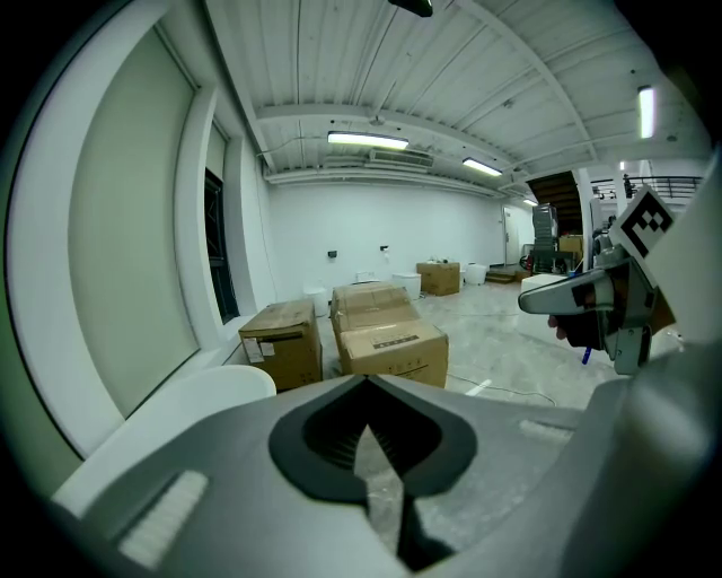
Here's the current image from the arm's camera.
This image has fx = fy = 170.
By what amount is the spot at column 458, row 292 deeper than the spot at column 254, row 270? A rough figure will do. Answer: Approximately 1.5 metres.
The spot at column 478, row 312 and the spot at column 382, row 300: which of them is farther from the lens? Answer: It's the spot at column 478, row 312.
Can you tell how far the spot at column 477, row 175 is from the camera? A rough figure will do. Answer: 3.1 metres.
